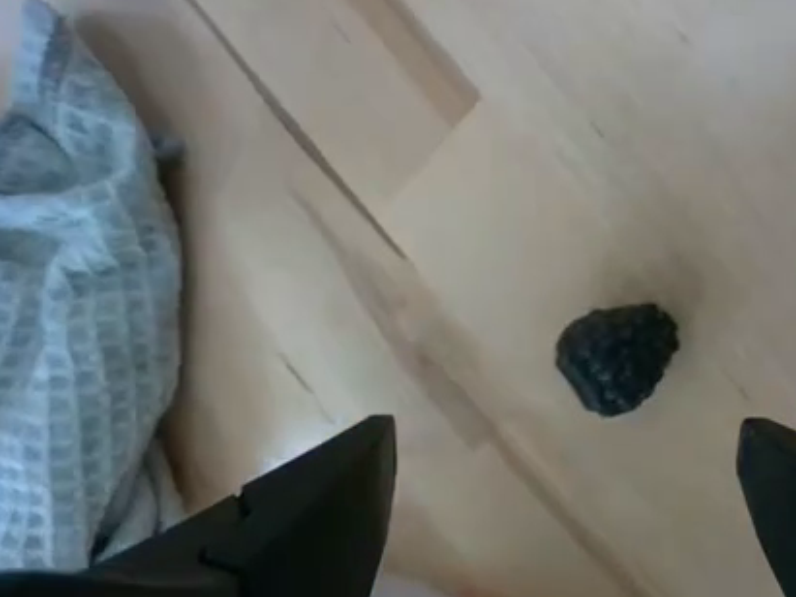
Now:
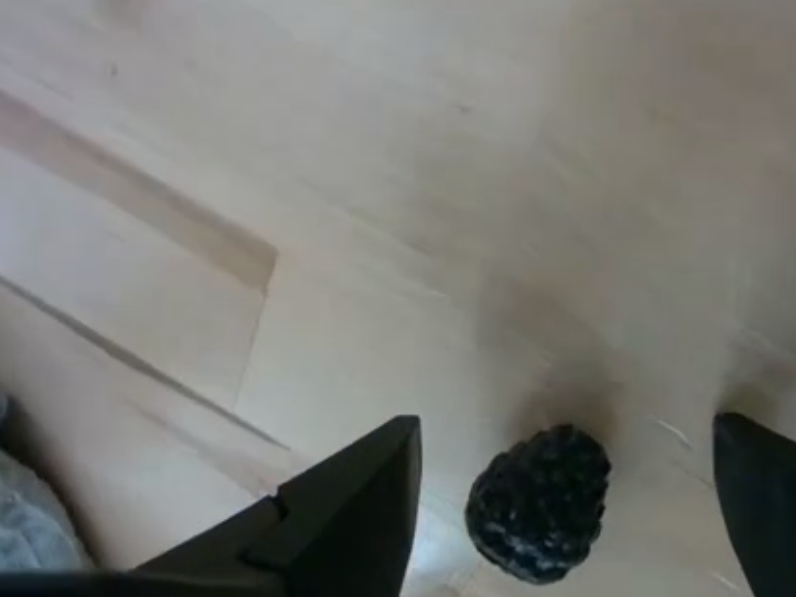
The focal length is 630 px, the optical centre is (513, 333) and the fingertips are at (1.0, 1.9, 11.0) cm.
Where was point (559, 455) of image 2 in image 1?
[645, 323]
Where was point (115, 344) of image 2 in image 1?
[299, 127]
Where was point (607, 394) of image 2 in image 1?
[691, 297]
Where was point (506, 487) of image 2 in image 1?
[596, 334]
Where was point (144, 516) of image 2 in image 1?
[247, 282]
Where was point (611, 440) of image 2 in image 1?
[684, 329]
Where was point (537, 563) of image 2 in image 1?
[605, 392]
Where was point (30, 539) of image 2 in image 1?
[151, 264]
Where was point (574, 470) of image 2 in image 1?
[654, 337]
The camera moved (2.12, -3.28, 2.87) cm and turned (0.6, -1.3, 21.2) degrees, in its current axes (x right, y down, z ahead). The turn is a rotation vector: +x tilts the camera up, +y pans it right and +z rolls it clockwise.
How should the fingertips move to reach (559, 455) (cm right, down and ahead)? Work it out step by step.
Match in image 1: (645, 323)
Lens distortion: small
Without the rotation = (645, 323) rotated by (-0.6, 1.3, -21.2) degrees = (648, 280)
Parallax in y = 280 - 455 = -175 px
Pixels from centre = 280 - 333 = -53 px
Depth = (focal length · move down - pixels from centre · move ahead) / parallax = (630 · (-3.28) - (-53) · 2.87) / (-175) = (-2066.4 - (-152.11)) / (-175) = -1914.29 / (-175) = 10.9 cm
Right of the camera = (x - centre x) · depth / focal length = (559 - 513) · 10.9 / 630 = 0.8 cm
Down from the camera = (y - centre y) · depth / focal length = (455 - 333) · 10.9 / 630 = 2.1 cm
Offset = (right, down, depth) - fingertips = (0.8, 2.1, 10.9) - (1.0, 1.9, 11.0) = (-0.2, 0.2, -0.1) cm
Would closing now pinch that exact spot? yes
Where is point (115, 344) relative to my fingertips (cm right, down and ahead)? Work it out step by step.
Match in image 1: (299, 127)
Lens distortion: small
Without the rotation = (299, 127) rotated by (-0.6, 1.3, -21.2) degrees = (257, 223)
Parallax in x = 257 - 115 = 142 px
Pixels from centre = 257 - 513 = -256 px
Depth = (focal length · move right - pixels from centre · move ahead) / parallax = (630 · 2.12 - (-256) · 2.87) / 142 = (1335.6 - (-734.72)) / 142 = 2070.32 / 142 = 14.6 cm
Right of the camera = (x - centre x) · depth / focal length = (115 - 513) · 14.6 / 630 = -9.2 cm
Down from the camera = (y - centre y) · depth / focal length = (344 - 333) · 14.6 / 630 = 0.3 cm
Offset = (right, down, depth) - fingertips = (-9.2, 0.3, 14.6) - (1.0, 1.9, 11.0) = (-10.2, -1.6, 3.6) cm
Would closing now pinch that exact spot? no
